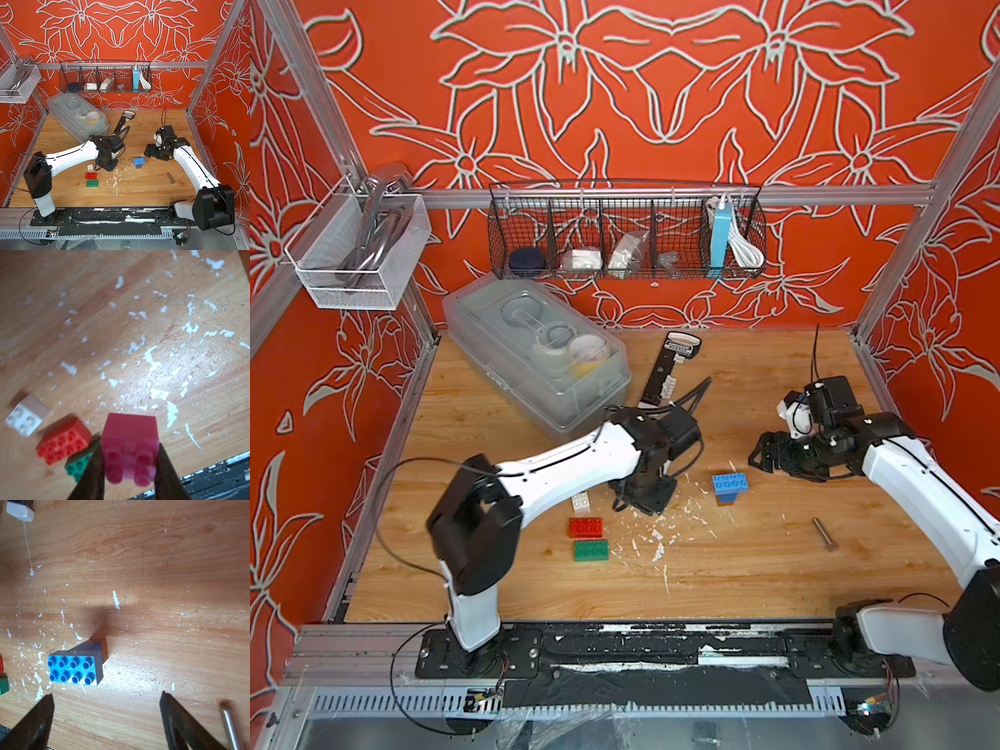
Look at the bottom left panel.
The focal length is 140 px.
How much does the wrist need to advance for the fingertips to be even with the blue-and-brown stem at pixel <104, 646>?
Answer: ~11.6 cm.
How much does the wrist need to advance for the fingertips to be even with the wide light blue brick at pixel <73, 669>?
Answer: ~5.8 cm.
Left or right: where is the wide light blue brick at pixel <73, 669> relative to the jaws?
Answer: Left.
